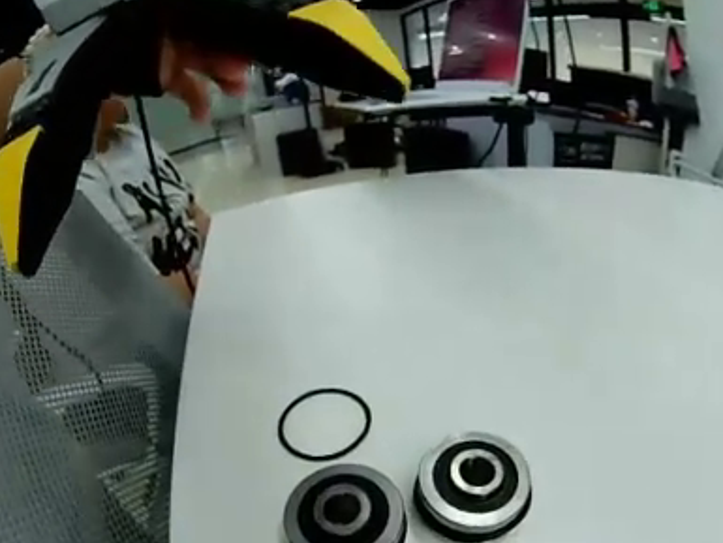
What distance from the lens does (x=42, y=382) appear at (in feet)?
0.470

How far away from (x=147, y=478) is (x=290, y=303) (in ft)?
0.480

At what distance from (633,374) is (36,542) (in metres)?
0.303

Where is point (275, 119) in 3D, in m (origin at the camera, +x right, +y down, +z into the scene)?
(-0.673, -1.271, 3.037)

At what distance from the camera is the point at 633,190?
18.94 inches

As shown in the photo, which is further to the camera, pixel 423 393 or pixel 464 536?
pixel 423 393

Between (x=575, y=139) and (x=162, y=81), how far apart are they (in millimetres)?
1916

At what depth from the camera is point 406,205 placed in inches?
16.40

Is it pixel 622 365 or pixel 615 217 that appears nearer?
pixel 622 365

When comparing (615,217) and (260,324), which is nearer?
(260,324)

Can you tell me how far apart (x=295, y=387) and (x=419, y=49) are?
4.363 m

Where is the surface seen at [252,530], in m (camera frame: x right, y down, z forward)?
(-0.043, 0.100, 0.127)

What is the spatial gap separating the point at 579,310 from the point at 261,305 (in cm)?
21.5

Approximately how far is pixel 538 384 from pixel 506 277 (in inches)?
4.19

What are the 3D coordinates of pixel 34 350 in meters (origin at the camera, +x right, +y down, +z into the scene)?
(-0.164, 0.028, 0.148)

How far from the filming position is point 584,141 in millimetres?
1653

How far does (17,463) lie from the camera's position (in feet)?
0.352

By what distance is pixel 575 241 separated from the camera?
325 mm

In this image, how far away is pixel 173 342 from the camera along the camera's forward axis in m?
0.255

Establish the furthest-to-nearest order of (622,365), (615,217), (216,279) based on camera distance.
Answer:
(615,217)
(216,279)
(622,365)

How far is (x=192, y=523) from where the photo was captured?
13.0cm

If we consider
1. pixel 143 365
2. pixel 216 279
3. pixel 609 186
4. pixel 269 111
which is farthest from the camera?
pixel 269 111

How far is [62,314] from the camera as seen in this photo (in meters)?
0.175
